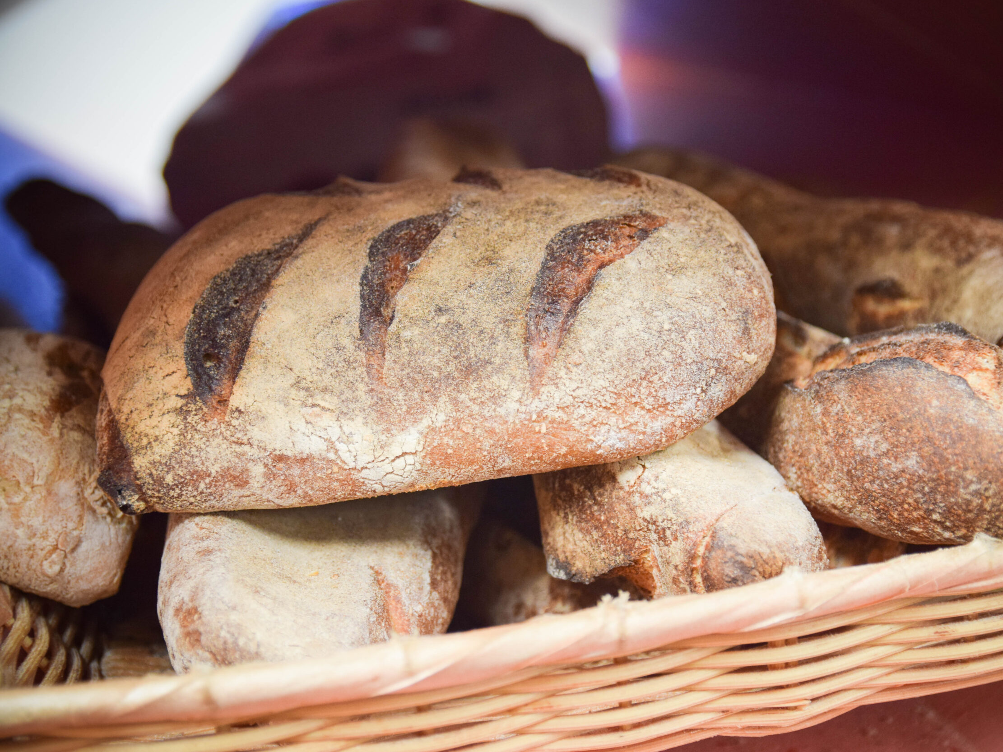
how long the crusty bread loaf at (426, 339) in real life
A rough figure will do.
~26 cm
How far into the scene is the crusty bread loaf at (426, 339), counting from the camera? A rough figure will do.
~31 cm
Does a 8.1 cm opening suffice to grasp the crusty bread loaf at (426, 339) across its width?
no
